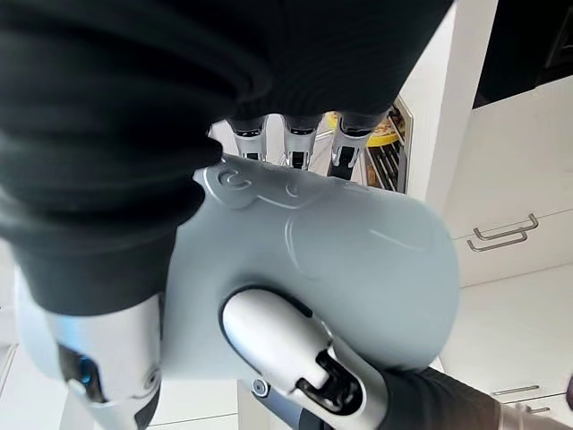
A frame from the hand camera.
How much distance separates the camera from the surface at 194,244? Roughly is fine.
roughly 4in
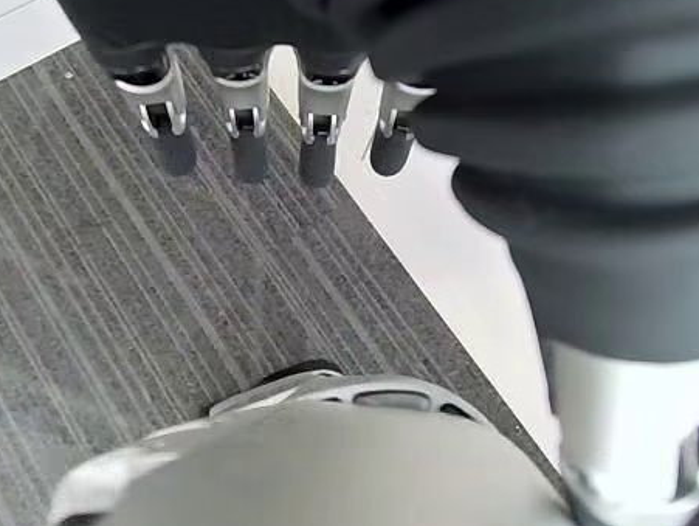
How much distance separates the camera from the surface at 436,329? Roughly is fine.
roughly 24in
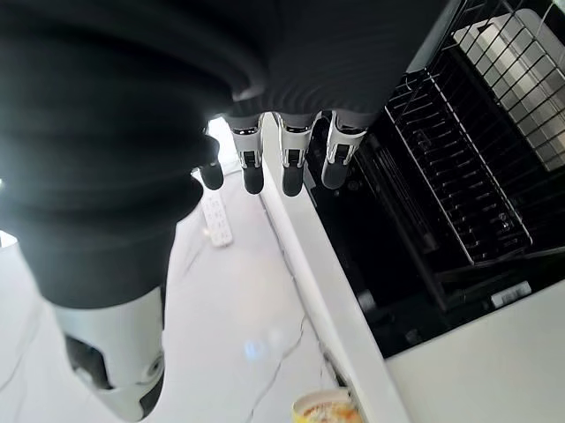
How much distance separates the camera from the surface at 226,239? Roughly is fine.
roughly 36in
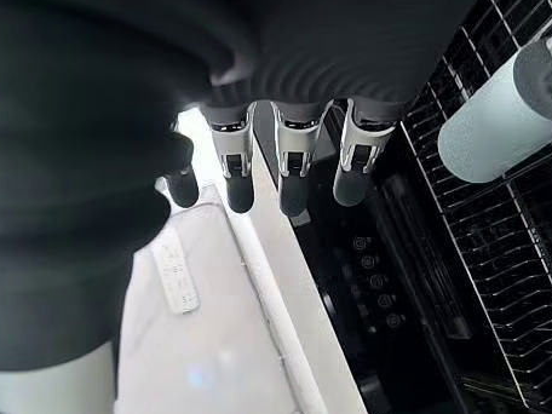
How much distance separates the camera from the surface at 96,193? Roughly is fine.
roughly 2in
